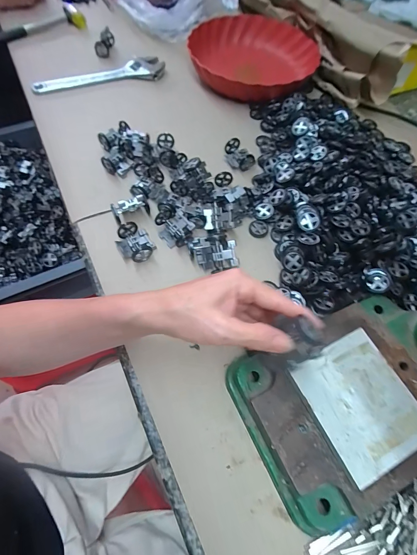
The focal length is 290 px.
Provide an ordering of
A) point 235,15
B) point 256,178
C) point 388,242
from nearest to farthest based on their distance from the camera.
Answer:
1. point 388,242
2. point 256,178
3. point 235,15

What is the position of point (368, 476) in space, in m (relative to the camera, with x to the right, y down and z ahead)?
(0.131, 0.163, 0.239)

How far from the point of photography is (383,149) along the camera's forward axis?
46.9 centimetres

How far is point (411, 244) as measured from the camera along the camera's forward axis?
0.363 m

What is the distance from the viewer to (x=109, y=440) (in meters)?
0.407

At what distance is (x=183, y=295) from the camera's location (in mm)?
236

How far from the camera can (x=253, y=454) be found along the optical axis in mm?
290

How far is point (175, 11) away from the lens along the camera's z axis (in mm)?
581

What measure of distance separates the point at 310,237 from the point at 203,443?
267 millimetres

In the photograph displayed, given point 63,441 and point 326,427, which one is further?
point 63,441

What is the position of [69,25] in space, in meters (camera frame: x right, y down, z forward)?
(-0.292, -0.530, 0.612)

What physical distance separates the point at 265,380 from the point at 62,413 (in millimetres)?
294

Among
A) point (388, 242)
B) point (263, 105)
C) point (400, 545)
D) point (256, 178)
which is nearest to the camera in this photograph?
point (400, 545)

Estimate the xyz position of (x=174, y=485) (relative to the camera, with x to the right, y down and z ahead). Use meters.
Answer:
(-0.032, 0.195, 0.274)

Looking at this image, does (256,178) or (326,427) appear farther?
(256,178)

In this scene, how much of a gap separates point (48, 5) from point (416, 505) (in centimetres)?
104.2

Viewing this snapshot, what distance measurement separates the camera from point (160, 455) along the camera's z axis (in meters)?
0.284

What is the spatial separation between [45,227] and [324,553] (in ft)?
2.063

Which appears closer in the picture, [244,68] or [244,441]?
[244,441]

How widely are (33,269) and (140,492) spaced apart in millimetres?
565

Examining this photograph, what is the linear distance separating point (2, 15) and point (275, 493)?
99.6 centimetres

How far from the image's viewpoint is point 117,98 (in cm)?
55.6

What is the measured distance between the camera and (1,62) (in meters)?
0.621
